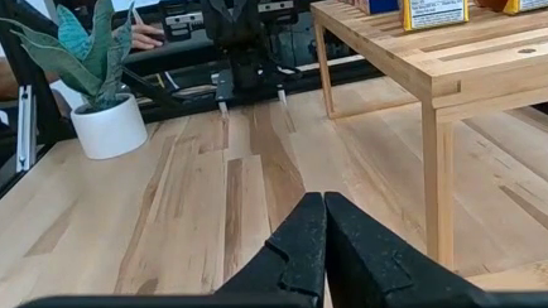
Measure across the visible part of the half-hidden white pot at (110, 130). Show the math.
Physical size ≈ 9.5 cm
Edge pixels: (79, 137), (141, 117)
Size in pixels = √((141 - 79)² + (137 - 117)²) = 65 px
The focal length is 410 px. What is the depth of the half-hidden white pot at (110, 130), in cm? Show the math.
Distance = focal length · physical size / size in pixels = 410 · 9.5 / 65 = 59.9 cm
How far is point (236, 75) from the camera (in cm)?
74.3
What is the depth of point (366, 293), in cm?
6.6
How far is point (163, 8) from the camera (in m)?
0.550
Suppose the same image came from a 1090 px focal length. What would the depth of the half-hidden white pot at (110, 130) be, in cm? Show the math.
Distance = focal length · physical size / size in pixels = 1090 · 9.5 / 65 = 159.3 cm
